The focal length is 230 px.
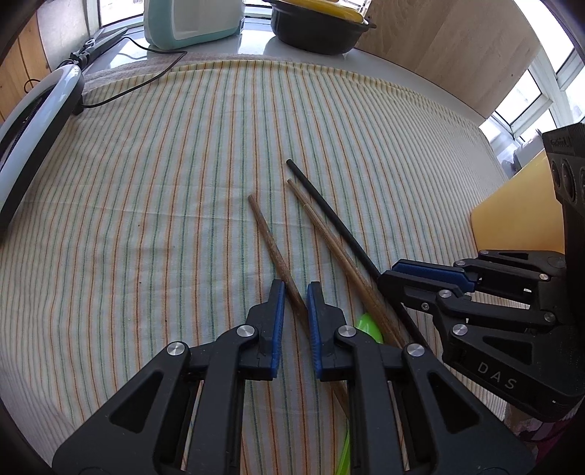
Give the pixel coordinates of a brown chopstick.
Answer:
(268, 240)

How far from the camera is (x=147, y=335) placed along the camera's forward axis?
0.316ft

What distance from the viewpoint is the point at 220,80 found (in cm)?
18.5

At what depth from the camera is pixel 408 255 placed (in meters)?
0.16

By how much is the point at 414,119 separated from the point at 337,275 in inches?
9.80

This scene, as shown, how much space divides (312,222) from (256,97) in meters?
0.13

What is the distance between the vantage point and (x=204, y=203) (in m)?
0.13

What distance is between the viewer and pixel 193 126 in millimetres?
155

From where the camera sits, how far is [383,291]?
13.4cm

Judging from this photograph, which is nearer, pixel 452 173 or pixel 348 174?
pixel 348 174

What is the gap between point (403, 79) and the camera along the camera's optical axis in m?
0.33

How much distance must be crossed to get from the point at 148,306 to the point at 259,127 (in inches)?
6.02

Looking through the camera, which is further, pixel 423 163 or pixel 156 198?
pixel 423 163

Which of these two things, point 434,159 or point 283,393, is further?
point 434,159

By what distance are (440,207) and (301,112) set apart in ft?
0.54

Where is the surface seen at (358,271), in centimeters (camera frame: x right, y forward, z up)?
(4.3, 14.0, -2.6)

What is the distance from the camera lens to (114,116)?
0.14 meters

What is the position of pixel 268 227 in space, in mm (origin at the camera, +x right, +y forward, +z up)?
(-15, 138, 2)
